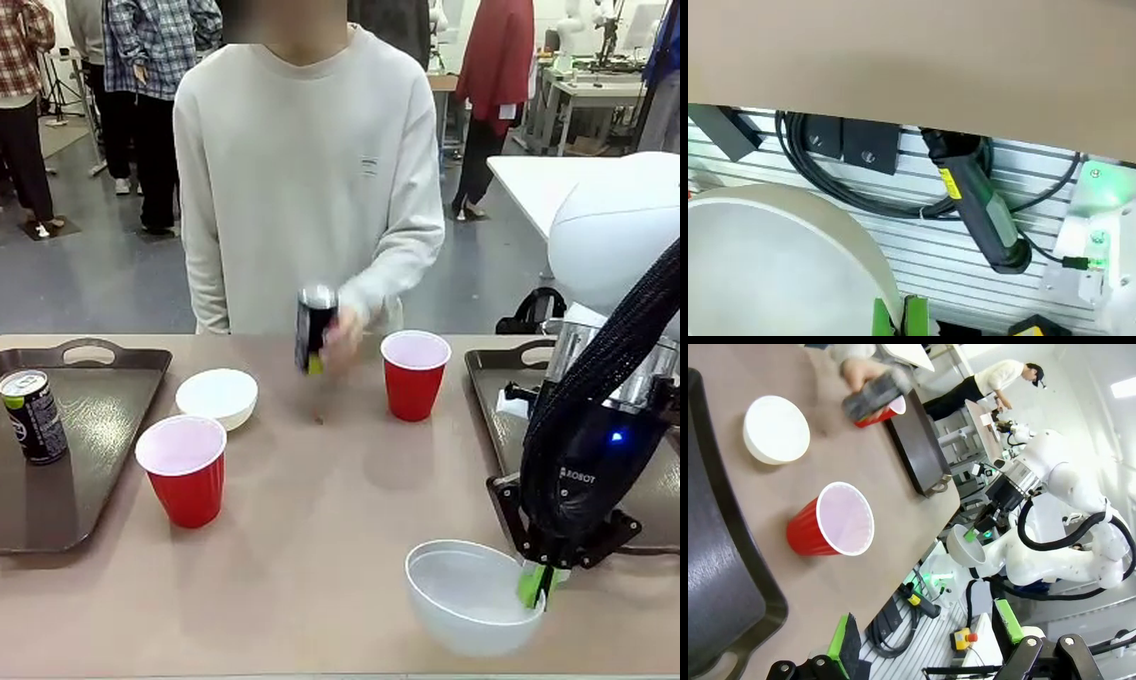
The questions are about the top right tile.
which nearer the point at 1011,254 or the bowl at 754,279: bowl at 754,279
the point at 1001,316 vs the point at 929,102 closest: point at 929,102
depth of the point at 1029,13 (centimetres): 17.7
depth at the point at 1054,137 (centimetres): 22.0
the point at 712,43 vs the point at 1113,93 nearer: point at 1113,93
